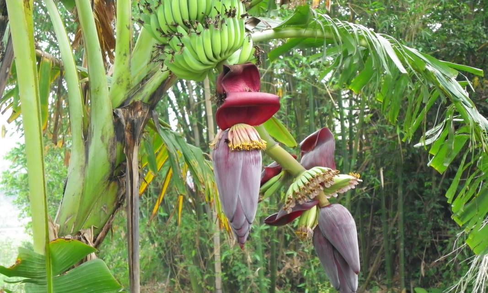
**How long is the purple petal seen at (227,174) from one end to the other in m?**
Around 0.2 m

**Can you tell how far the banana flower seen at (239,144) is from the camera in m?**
Around 1.8 m

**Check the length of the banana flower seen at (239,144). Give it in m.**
Around 0.4 m

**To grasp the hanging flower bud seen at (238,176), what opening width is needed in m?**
Around 0.1 m

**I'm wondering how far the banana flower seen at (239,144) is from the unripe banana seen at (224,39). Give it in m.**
Around 0.3 m

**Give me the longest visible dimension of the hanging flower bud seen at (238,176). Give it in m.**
Around 0.3 m

